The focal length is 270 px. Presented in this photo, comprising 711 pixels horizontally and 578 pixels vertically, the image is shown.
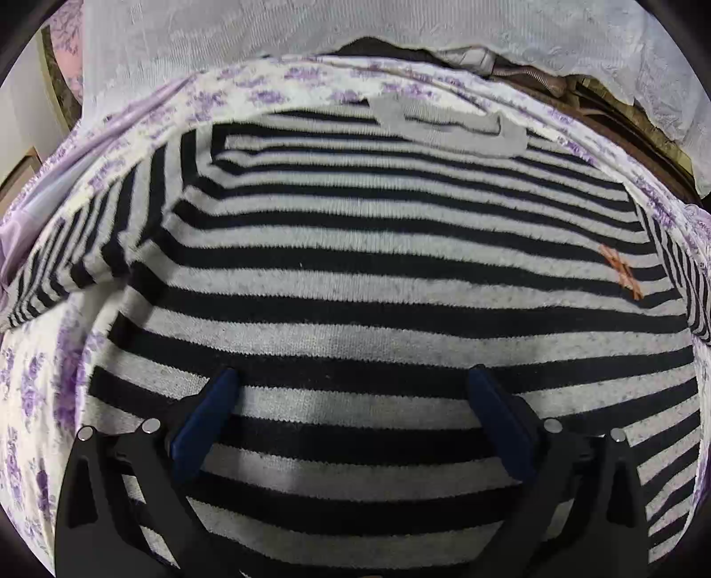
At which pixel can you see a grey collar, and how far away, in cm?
(449, 126), 21.7 cm

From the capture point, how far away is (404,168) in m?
0.173

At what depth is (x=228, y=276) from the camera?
0.125 meters

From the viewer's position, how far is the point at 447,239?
0.447 feet

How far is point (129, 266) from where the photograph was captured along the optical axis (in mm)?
111

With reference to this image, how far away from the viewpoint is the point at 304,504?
7.2cm

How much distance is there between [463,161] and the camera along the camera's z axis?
0.605ft

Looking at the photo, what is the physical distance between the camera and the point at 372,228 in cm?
14.0

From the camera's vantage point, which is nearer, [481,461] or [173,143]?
[481,461]

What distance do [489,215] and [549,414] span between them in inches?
4.67

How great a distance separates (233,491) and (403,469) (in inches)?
2.48

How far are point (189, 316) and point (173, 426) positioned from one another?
63mm

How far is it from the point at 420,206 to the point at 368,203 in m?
0.030

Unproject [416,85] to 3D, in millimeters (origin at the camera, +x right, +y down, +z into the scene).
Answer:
(85, -275, 278)

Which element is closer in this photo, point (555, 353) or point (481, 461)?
point (481, 461)

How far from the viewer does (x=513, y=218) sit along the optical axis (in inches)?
5.85

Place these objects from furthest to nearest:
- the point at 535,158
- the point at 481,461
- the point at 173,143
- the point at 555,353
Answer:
the point at 535,158, the point at 173,143, the point at 555,353, the point at 481,461

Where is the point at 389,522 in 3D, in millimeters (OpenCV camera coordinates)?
(13, 78, 68)

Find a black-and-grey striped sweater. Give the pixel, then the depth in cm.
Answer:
(378,276), 12.3 cm

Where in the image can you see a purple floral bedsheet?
(40, 382)
